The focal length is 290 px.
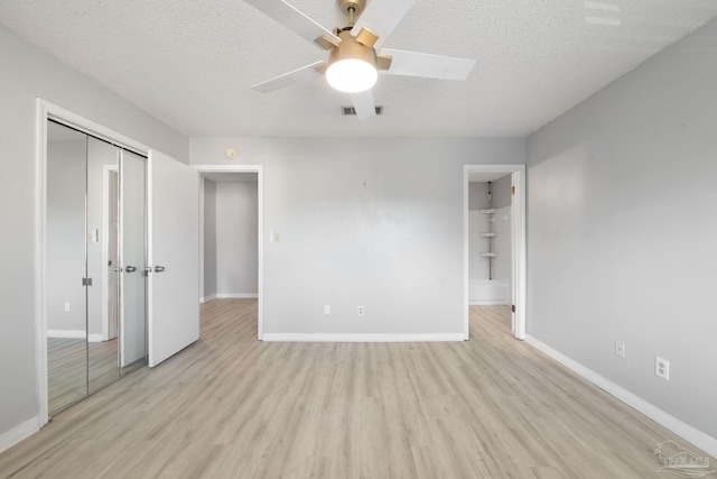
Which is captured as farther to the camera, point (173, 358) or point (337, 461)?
point (173, 358)

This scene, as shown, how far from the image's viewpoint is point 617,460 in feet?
5.06

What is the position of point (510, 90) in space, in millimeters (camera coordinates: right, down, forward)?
(1223, -1200, 2342)

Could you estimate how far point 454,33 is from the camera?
5.53 ft

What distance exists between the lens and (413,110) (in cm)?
270

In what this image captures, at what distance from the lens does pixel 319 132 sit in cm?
323

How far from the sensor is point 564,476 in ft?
4.70

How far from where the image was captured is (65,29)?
5.45 ft

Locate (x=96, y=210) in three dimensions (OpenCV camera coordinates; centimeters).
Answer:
(-202, -22, 224)

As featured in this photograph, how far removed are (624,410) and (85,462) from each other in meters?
3.30

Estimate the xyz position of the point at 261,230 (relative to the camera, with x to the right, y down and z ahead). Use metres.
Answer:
(-1.13, -0.10, 3.39)

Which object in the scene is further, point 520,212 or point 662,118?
point 520,212

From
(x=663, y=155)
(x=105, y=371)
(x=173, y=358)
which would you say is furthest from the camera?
(x=173, y=358)

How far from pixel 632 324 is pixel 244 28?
318cm

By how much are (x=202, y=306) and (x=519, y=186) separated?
17.5ft

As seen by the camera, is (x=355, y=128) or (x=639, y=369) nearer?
(x=639, y=369)

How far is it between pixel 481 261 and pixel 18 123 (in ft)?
21.0

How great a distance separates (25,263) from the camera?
1720 millimetres

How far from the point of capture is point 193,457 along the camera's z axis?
5.12ft

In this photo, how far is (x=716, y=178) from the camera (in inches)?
61.9

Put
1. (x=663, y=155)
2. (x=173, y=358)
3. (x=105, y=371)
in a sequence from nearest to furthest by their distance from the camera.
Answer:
(x=663, y=155), (x=105, y=371), (x=173, y=358)

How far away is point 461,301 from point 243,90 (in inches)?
120

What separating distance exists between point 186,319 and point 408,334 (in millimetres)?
2443
